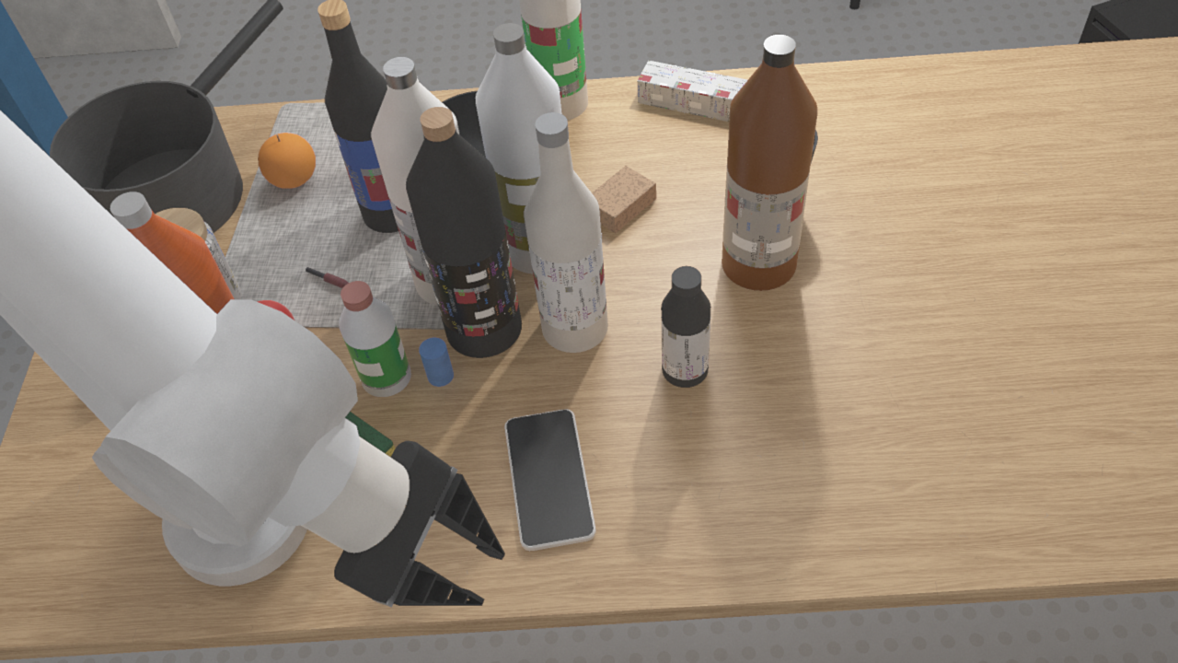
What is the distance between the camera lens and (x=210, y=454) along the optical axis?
61.4 centimetres

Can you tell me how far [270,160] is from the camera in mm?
1329

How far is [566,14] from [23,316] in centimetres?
75.1

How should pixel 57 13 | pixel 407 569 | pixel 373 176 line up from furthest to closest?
pixel 57 13
pixel 373 176
pixel 407 569

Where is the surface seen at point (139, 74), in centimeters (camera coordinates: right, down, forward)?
(-130.2, -74.5, 306.7)

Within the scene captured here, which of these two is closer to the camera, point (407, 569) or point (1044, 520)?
point (407, 569)

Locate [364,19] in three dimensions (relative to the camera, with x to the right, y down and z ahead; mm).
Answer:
(-669, -930, 3162)

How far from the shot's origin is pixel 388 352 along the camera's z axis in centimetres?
111.5

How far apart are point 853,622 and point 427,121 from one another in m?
1.36

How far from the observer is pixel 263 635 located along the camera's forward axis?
1008mm

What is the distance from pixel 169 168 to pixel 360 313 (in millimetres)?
512

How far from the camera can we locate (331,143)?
1428 mm

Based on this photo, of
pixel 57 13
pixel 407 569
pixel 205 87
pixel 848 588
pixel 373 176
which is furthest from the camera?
pixel 57 13

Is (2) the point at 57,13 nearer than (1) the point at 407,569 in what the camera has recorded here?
No

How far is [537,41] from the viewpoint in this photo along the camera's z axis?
1334mm

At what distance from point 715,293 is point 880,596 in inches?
15.62

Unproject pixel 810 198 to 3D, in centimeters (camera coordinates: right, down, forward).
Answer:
(27.4, -16.5, 131.2)

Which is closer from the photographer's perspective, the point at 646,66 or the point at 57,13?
the point at 646,66

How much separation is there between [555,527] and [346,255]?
1.523 ft

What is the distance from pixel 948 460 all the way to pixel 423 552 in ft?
1.76

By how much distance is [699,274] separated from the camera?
1.04 m

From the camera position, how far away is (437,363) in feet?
3.73

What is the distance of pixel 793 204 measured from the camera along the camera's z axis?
1126 millimetres
